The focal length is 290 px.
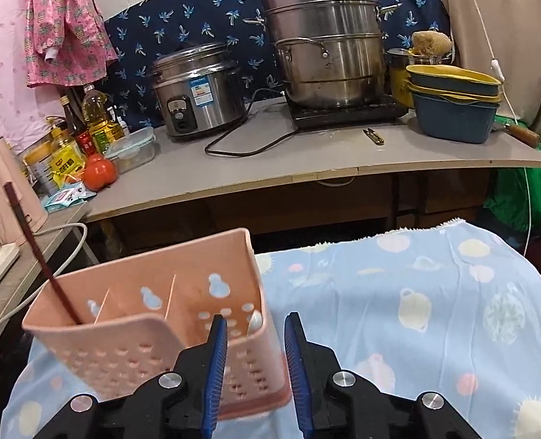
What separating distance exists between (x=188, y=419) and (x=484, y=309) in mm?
282

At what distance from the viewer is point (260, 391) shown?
0.20 m

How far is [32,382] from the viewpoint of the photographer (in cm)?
25.3

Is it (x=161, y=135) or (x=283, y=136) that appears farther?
(x=161, y=135)

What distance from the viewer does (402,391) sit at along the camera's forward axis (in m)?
0.20

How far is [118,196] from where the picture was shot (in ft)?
1.99

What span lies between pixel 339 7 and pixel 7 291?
0.84m

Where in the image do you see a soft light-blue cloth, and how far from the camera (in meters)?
(444, 312), 0.236 meters

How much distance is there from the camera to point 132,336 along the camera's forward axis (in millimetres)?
150

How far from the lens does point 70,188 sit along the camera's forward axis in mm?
636

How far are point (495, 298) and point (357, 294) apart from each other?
149 millimetres

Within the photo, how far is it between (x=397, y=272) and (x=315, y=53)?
50.4 cm

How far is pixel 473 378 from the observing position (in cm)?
17.6

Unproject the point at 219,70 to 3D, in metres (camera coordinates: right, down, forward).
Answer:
(-0.130, -0.403, 0.710)

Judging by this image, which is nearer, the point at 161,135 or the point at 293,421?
the point at 293,421

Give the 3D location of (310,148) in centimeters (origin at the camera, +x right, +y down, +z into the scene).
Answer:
(8.2, -14.4, 58.4)

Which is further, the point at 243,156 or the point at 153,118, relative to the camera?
the point at 153,118

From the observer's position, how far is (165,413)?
2.40 inches
